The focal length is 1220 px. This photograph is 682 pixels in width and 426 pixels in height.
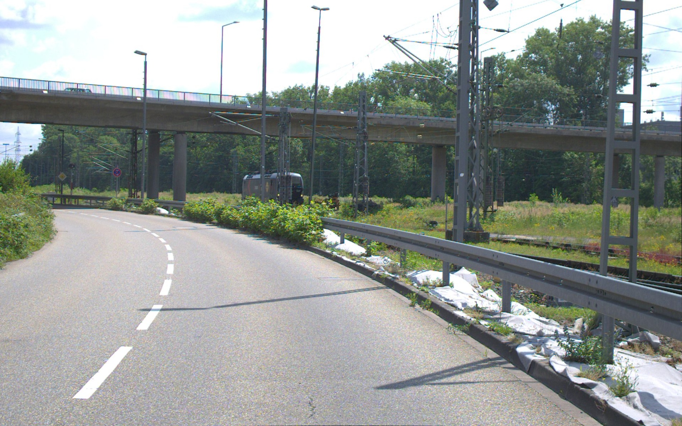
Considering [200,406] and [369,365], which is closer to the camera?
[200,406]

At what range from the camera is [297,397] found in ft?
29.4

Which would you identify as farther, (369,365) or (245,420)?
(369,365)

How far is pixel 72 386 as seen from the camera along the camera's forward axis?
945cm

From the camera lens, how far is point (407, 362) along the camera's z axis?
35.6 ft

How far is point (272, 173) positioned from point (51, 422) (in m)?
42.4

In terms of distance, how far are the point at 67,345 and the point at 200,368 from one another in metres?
2.11

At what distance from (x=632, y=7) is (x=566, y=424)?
6.55m

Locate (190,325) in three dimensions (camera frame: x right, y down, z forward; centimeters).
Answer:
(-166, 130, 1363)

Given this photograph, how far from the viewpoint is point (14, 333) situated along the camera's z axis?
12.8 m

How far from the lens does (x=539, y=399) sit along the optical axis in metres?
8.88

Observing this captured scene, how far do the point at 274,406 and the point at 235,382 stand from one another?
1241 millimetres

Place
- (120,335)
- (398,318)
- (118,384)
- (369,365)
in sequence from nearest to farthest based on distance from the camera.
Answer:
(118,384) < (369,365) < (120,335) < (398,318)

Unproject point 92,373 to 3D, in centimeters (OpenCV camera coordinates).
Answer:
(-202, 135, 1000)

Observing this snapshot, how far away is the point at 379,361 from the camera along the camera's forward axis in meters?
10.9

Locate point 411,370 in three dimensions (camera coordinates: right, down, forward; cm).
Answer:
(62, 139, 1050)

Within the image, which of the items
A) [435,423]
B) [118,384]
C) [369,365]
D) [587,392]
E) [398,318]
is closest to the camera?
[435,423]

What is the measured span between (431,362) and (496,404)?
219 centimetres

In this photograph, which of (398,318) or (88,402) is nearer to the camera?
(88,402)

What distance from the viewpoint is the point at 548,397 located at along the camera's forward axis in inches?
358

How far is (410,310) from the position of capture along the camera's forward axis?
1542cm

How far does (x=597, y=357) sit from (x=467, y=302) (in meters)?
5.36

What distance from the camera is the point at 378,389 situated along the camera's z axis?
9.34 metres
